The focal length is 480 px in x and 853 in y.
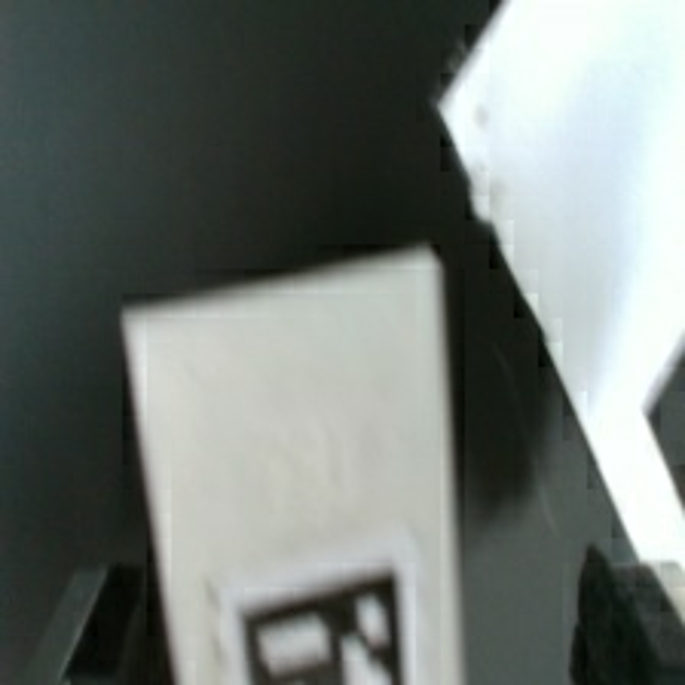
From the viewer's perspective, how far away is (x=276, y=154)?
0.287ft

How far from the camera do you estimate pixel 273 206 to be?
0.291 ft

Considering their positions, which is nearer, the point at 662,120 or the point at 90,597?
the point at 90,597

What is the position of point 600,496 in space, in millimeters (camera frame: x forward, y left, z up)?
(104, -54, -19)

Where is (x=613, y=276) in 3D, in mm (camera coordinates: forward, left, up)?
(97, -53, 7)

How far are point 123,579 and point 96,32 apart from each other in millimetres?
51

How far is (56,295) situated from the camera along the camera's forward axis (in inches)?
3.38

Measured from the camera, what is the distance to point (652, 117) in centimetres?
9.4

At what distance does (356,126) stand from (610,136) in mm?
49

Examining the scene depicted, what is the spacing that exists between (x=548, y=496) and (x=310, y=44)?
0.071 metres

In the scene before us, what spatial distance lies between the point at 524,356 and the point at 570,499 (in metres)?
0.022

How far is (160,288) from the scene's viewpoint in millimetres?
88

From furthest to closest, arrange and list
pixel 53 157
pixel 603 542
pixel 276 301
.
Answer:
pixel 603 542, pixel 53 157, pixel 276 301

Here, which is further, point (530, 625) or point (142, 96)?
point (530, 625)

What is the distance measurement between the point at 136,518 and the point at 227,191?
40 mm

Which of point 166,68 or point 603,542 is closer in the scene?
point 166,68

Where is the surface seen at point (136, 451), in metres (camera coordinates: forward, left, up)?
(0.091, 0.040, -0.012)

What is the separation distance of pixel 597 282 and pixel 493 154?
0.027 meters

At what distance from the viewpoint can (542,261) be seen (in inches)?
3.75

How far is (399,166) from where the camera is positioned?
0.090 m

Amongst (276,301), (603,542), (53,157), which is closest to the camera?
(276,301)

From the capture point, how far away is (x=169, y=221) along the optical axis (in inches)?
3.41

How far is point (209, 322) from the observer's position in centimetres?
6.1
